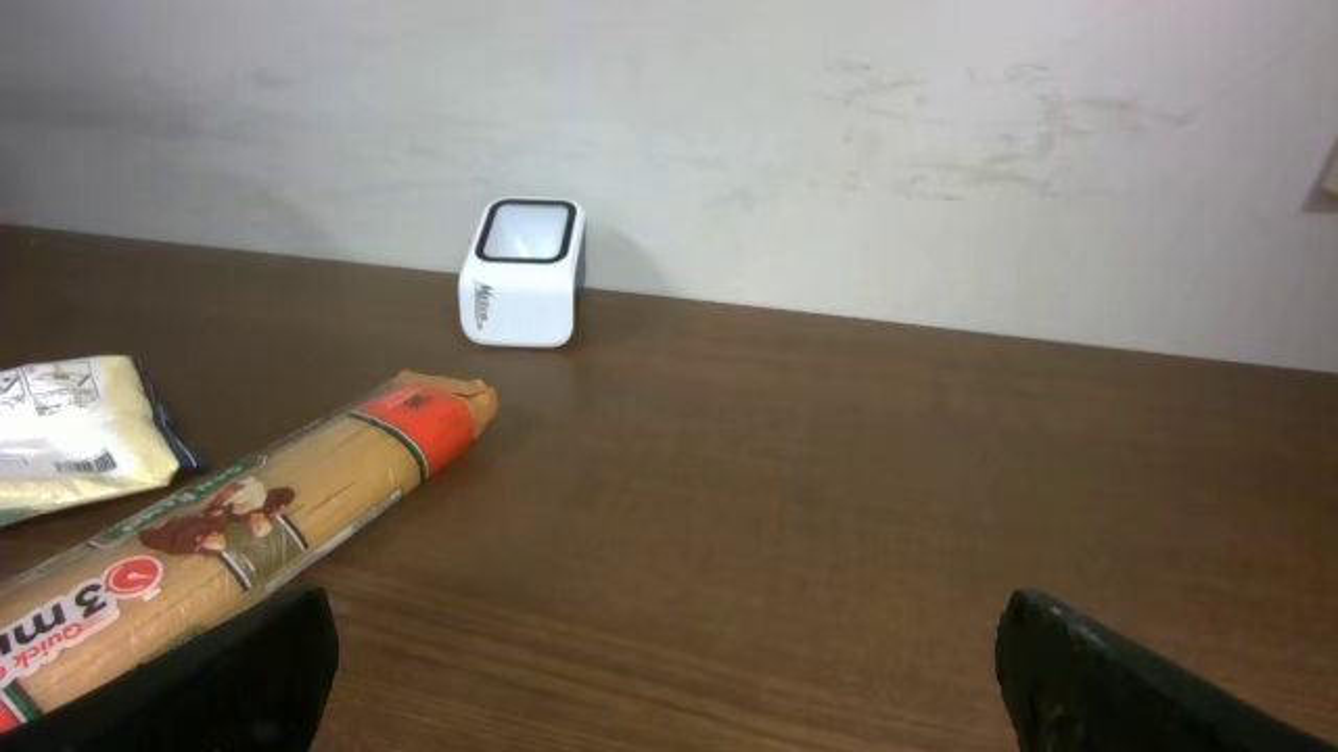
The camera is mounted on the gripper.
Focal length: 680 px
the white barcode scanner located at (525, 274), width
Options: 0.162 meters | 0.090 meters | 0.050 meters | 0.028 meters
0.090 meters
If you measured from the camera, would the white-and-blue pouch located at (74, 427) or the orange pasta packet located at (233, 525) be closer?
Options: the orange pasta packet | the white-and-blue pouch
the orange pasta packet
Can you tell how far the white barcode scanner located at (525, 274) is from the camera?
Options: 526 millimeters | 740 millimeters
526 millimeters
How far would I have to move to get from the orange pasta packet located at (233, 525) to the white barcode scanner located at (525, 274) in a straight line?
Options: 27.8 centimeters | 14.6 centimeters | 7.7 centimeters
27.8 centimeters
